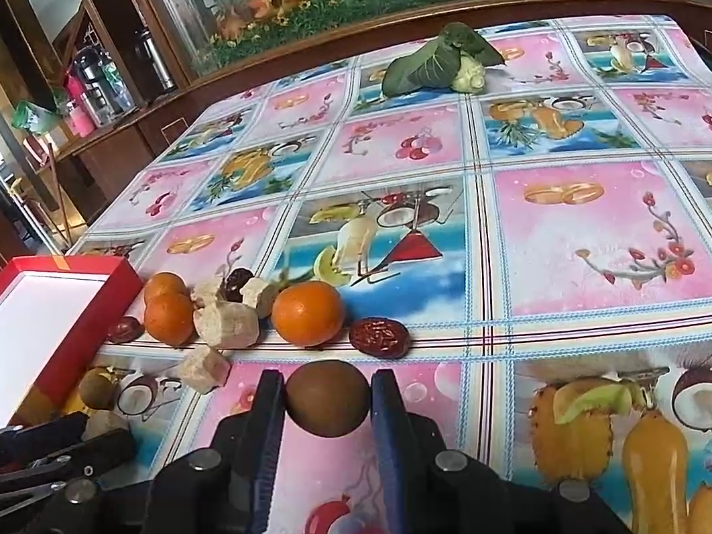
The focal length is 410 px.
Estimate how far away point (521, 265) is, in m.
0.197
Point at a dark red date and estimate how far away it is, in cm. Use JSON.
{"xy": [379, 338], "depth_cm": 18.0}
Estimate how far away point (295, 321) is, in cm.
19.3
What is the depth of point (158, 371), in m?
0.235
